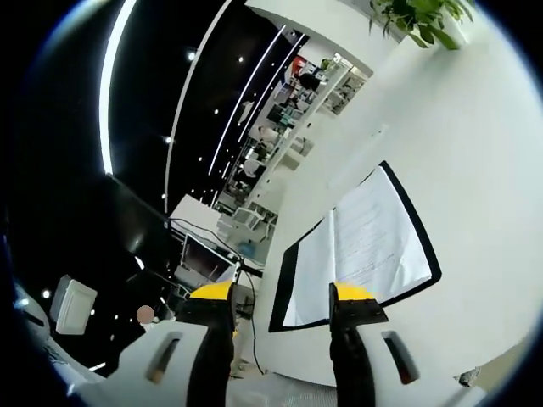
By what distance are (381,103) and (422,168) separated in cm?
32.4

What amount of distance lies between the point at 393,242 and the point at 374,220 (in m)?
0.066

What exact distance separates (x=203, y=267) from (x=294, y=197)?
1.668 feet

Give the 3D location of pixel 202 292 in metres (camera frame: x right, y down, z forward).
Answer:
(-0.044, 0.049, 0.088)

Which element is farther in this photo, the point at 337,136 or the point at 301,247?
the point at 337,136

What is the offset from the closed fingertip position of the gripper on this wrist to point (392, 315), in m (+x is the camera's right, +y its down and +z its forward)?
(0.148, 0.082, 0.046)

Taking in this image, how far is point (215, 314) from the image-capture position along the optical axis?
0.070 m

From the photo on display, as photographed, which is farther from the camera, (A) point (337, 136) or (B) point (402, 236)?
(A) point (337, 136)

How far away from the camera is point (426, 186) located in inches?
8.18

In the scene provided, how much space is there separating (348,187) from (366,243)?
172 mm

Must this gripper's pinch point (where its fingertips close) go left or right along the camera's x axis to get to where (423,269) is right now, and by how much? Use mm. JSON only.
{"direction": "right", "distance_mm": 178}

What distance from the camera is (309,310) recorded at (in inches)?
12.76

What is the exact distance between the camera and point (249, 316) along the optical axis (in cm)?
57.8

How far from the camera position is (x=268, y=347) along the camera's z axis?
0.372 meters

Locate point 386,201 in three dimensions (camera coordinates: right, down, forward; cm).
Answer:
(19.0, -1.1, 27.6)

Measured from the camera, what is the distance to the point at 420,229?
0.193 m

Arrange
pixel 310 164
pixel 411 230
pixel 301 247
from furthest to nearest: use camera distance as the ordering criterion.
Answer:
pixel 310 164
pixel 301 247
pixel 411 230

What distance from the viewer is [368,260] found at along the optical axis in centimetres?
25.3

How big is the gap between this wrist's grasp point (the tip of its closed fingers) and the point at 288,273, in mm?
385

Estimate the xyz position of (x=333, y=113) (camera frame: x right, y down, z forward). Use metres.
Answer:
(0.283, -0.493, 0.815)

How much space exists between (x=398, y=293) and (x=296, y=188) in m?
0.639

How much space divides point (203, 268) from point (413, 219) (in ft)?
2.584

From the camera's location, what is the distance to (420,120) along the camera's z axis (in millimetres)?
250

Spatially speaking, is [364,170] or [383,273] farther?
[364,170]

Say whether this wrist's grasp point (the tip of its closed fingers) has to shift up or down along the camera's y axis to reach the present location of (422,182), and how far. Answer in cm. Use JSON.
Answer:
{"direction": "up", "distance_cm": 10.1}

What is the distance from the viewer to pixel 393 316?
0.555 feet

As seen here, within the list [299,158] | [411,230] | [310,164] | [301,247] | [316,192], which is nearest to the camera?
[411,230]
